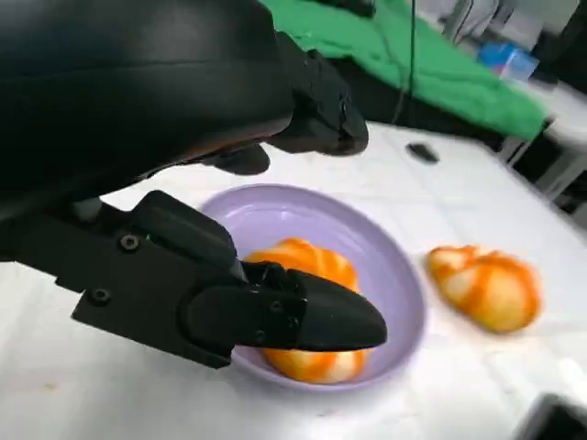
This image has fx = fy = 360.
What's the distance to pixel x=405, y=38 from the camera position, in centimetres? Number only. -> 73
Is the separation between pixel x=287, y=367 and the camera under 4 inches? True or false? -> False.
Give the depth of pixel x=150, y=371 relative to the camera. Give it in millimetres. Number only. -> 215
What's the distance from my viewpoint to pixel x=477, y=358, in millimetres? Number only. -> 296
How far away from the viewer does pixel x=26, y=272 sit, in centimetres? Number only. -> 24
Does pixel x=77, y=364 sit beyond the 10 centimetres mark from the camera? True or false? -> True.
